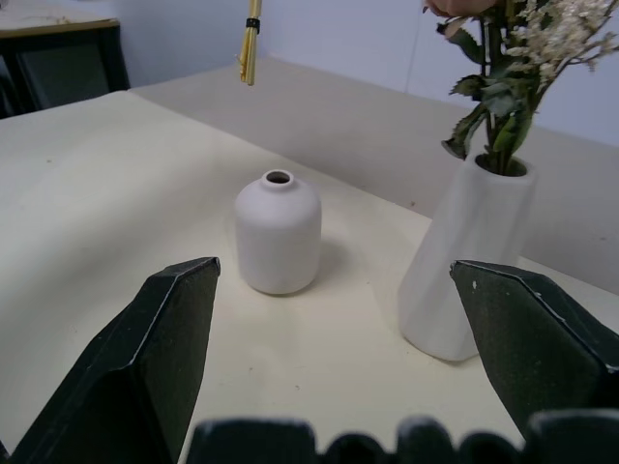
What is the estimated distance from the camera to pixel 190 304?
0.082 metres

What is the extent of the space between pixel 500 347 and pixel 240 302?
0.832ft

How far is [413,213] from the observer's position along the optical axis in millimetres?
434

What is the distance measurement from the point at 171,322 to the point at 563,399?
6.9 cm

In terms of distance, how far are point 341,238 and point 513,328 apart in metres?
0.313

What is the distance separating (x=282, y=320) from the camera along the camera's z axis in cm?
30.3

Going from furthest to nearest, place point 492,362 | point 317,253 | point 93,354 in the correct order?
1. point 317,253
2. point 492,362
3. point 93,354

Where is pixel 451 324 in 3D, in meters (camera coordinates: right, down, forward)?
(0.100, 0.063, 0.260)

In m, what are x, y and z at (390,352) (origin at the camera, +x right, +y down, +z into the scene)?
(0.063, 0.089, 0.283)

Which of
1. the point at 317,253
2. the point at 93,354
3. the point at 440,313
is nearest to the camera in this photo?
the point at 93,354

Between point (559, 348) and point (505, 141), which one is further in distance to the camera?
point (505, 141)

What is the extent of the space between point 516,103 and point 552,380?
0.154m

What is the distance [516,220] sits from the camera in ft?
0.723

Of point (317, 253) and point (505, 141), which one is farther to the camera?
point (317, 253)

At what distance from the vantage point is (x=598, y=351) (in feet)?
0.197

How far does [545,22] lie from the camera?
17.0cm

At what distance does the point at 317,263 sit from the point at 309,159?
23.5 cm

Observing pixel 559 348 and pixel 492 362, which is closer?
pixel 559 348

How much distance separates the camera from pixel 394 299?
1.071 ft

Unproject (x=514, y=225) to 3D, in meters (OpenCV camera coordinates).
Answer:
(0.121, -0.004, 0.221)

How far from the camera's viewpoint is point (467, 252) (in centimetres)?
23.4

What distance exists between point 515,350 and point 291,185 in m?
0.229

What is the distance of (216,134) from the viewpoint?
0.582m
